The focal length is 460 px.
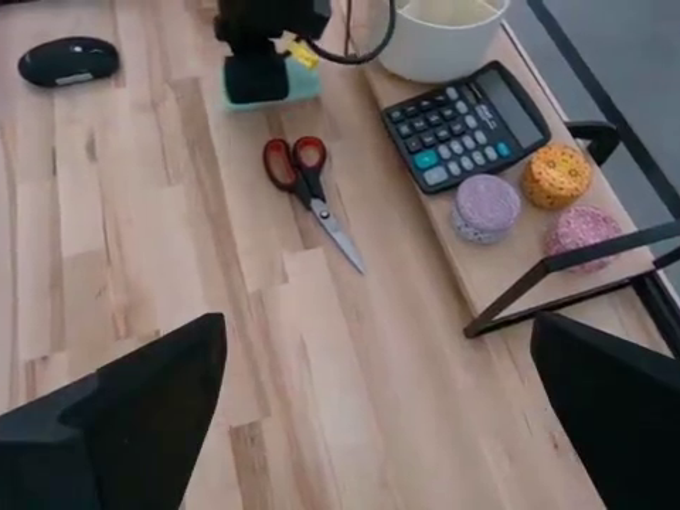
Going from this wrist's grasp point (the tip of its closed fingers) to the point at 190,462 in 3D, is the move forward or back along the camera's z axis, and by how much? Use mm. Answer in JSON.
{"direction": "back", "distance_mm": 22}

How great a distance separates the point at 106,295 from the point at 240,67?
26.1cm

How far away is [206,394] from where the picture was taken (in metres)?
0.093

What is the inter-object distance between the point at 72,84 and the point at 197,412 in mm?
625

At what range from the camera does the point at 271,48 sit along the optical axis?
17.48 inches

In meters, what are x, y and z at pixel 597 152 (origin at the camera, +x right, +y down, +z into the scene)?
(0.326, -0.130, 0.579)

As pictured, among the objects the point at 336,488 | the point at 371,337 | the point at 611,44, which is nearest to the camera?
the point at 336,488

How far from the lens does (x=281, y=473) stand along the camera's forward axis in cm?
40.0

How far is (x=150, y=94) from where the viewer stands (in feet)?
1.887

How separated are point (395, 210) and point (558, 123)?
21.5 cm

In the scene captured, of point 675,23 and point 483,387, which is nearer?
point 483,387

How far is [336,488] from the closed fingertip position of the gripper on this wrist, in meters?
0.342

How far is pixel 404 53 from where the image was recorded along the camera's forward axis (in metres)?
0.511

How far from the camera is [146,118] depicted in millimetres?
559

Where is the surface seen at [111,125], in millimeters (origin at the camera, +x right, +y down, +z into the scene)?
(-276, -156, 552)

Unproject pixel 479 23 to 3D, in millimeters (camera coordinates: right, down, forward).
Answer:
(141, -235, 463)

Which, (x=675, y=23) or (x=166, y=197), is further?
(x=675, y=23)

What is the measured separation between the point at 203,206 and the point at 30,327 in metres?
0.206

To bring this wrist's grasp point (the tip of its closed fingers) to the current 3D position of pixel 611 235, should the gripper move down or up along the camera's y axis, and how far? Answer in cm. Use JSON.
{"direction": "up", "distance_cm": 3.6}

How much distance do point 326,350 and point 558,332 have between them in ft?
1.200

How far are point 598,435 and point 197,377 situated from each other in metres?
0.076

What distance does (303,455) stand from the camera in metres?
0.407

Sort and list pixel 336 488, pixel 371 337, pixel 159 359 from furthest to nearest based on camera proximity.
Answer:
pixel 371 337 > pixel 336 488 > pixel 159 359

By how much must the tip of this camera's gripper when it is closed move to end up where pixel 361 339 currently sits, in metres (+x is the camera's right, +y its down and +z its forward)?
(0.011, 0.065, 0.347)

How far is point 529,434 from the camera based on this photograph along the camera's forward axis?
0.426 meters

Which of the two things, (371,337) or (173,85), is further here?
(173,85)

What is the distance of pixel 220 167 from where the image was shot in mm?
534
